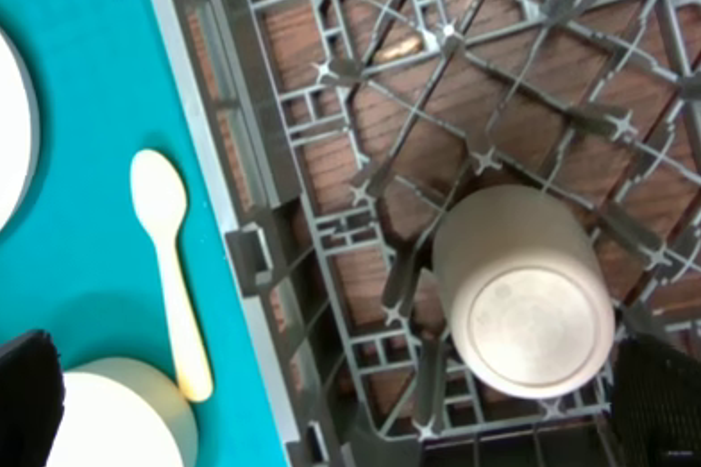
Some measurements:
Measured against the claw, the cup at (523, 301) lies right.
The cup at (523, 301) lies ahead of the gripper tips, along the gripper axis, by 9 cm.
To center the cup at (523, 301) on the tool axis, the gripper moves 7 cm right and 6 cm down.
